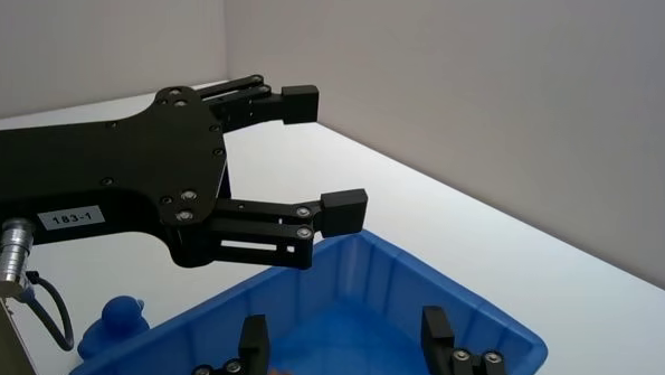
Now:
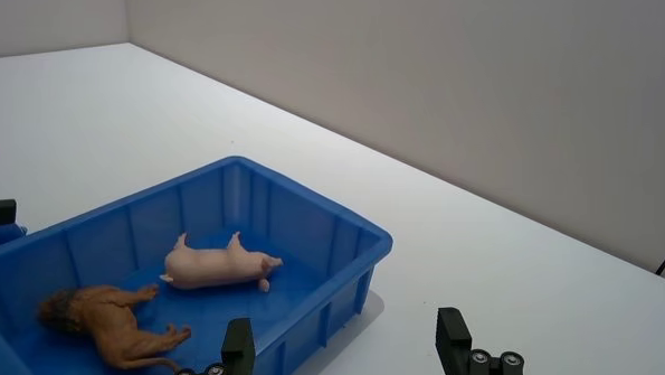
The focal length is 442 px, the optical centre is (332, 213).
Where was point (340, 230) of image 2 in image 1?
[477, 324]
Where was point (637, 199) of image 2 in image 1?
out of view
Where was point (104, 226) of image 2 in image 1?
[225, 314]
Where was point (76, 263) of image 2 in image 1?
[195, 354]
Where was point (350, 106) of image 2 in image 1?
[459, 155]
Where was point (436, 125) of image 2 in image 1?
[563, 182]
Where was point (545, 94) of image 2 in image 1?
out of view
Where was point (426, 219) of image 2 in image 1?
[558, 295]
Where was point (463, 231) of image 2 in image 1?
[604, 312]
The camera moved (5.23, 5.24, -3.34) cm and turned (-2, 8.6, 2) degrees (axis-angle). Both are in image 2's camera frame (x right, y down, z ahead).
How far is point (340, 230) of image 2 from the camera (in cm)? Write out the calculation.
In image 1: (477, 324)
Lens distortion: small
With the camera's turn undone = (477, 324) rotated by (2, -8.6, -2) degrees = (409, 300)
Parallax in y = 300 - 230 = 70 px
Pixels from centre = 300 - 213 = 87 px
Depth = (focal length · move down - pixels from centre · move ahead) / parallax = (442 · 5.24 - 87 · (-3.34)) / 70 = (2316.08 - (-290.58)) / 70 = 2606.66 / 70 = 37.2 cm
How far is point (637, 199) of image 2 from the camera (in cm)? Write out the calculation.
In image 1: out of view, so can't triangulate
Estimated depth ≈ 47.0 cm
